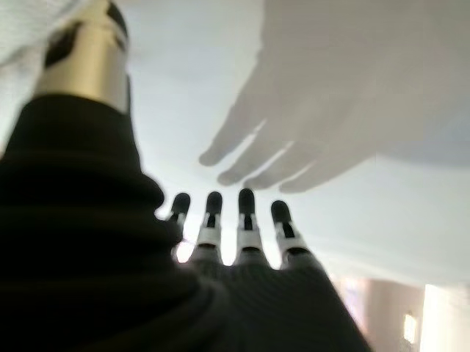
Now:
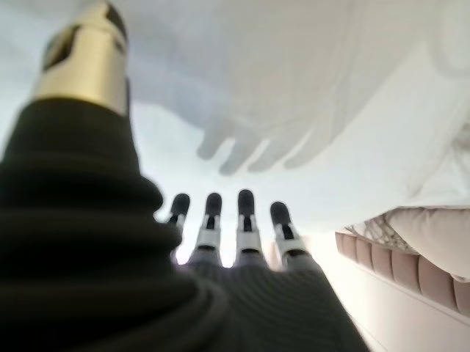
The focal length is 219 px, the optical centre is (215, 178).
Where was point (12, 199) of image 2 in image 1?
on the gripper
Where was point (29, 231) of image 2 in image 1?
on the gripper
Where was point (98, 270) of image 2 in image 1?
on the gripper
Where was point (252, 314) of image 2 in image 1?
on the gripper
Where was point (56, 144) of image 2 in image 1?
on the gripper
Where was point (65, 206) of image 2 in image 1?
on the gripper
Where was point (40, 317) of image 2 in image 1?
on the gripper
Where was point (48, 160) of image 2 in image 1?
on the gripper
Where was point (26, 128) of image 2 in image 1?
on the gripper
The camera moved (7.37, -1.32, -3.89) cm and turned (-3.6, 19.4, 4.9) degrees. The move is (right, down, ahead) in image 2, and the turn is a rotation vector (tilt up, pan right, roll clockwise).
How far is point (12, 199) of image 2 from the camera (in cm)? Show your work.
Same point in image 1: it moves with the camera, so can't triangulate
Depth ≈ 4.8 cm
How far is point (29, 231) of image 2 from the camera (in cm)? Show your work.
Same point in image 1: it moves with the camera, so can't triangulate
Depth ≈ 4.2 cm
